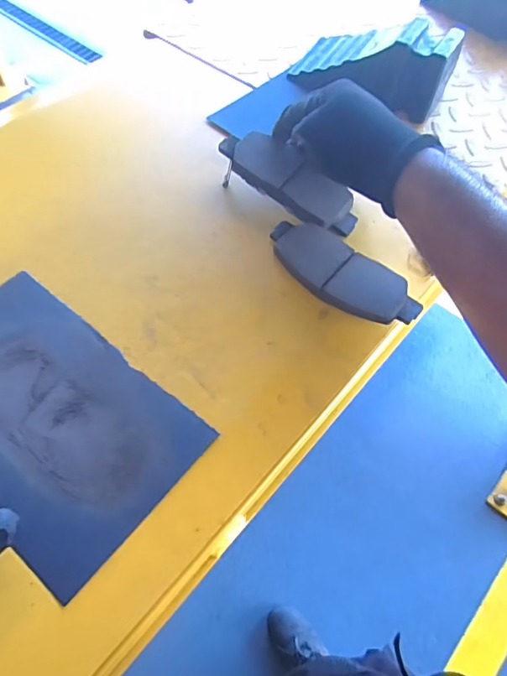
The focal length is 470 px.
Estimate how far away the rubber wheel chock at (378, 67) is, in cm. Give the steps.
Endpoints: (295, 62), (437, 106)
Physical size ≈ 16.9 cm
Size in pixels = √((437 − 295)² + (106 − 62)²) = 149 px
Distance from the camera = focal length × physical size ÷ size in pixels = 470 × 16.9 ÷ 149 = 53.3 cm
